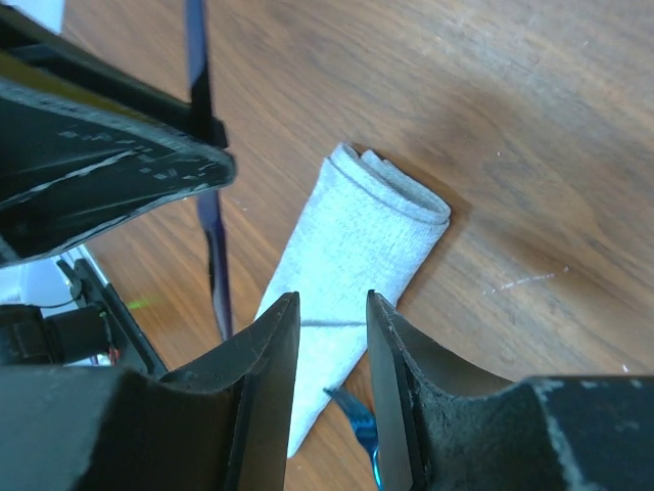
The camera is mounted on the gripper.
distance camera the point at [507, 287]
Along the camera's viewing axis, the point at [507, 287] is 0.214m out.
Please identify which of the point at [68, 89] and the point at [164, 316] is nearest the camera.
Of the point at [68, 89] and the point at [164, 316], the shallower in depth is the point at [68, 89].
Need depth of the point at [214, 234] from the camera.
The distance between the lens and the point at [214, 234] is 0.184m.
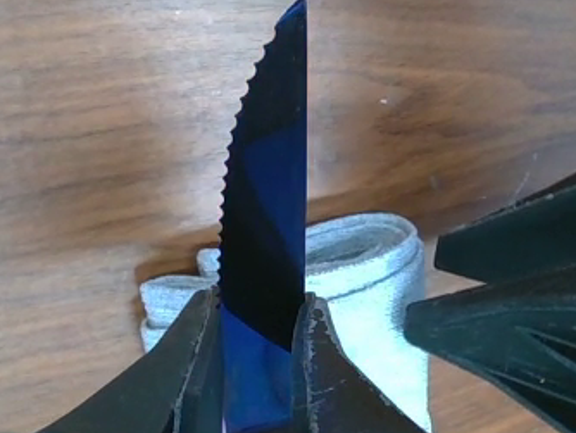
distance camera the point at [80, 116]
Along the camera's viewing axis, the point at [80, 116] is 0.188m out.
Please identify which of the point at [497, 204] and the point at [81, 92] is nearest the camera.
Of the point at [497, 204] and the point at [81, 92], the shallower in depth is the point at [81, 92].
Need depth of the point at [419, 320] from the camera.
The distance between the lens and the point at [419, 320] is 0.195m.
